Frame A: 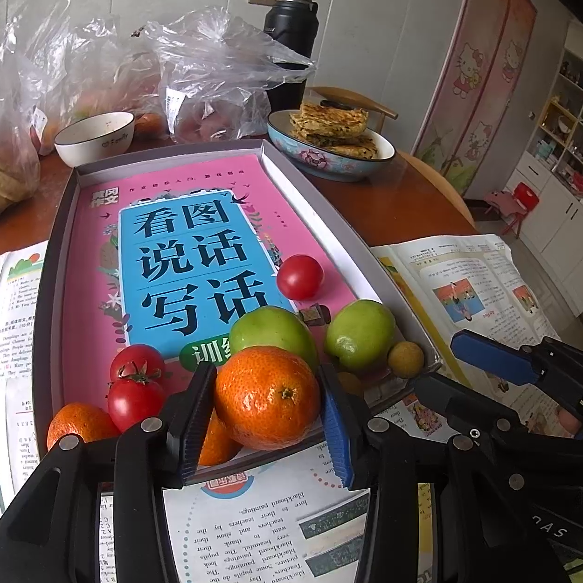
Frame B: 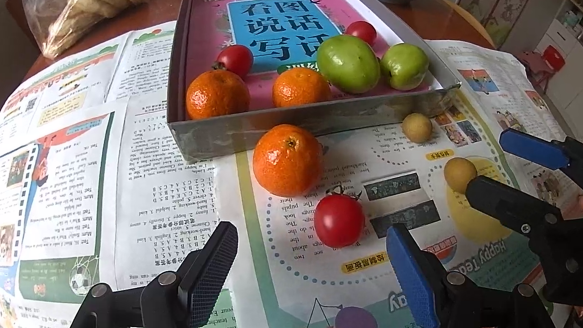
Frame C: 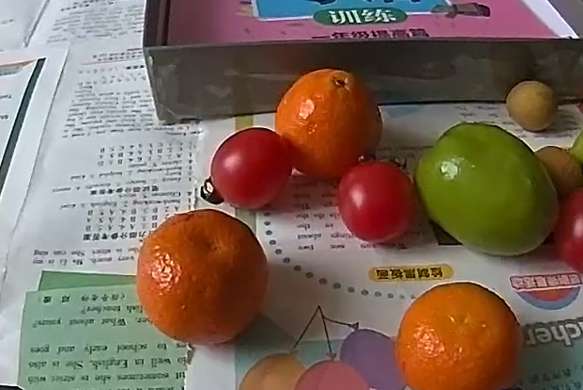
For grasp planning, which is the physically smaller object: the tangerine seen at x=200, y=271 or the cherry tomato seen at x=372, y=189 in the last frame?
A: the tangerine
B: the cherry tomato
B
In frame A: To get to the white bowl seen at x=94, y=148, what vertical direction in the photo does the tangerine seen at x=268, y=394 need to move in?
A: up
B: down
A
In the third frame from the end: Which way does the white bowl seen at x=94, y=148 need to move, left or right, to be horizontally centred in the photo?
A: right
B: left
A
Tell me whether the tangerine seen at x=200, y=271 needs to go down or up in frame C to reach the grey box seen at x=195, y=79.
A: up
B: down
A
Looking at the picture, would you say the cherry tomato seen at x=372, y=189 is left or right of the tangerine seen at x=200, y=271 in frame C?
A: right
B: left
A
